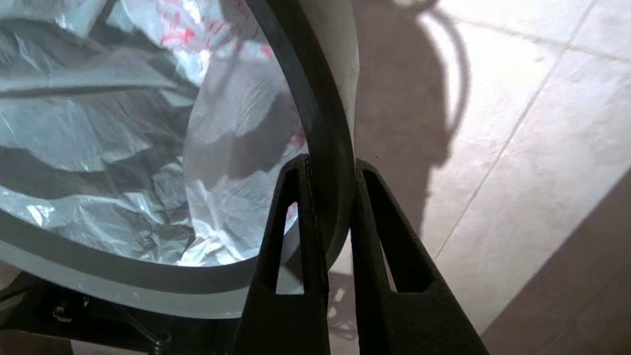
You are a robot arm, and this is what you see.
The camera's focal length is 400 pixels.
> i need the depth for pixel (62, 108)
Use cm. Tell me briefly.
I'd say 19.4 centimetres.
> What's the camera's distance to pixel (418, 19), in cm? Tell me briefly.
I'd say 44.9 centimetres.
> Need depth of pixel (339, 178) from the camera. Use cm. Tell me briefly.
10.6 centimetres from the camera.
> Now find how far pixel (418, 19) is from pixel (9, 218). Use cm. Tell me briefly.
About 41.7 centimetres.
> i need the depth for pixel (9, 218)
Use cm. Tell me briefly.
It's 19.7 centimetres away.
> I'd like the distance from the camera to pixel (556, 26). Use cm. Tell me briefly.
That's 44.8 centimetres.
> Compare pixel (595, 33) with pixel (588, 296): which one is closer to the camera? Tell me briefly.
Pixel (595, 33).
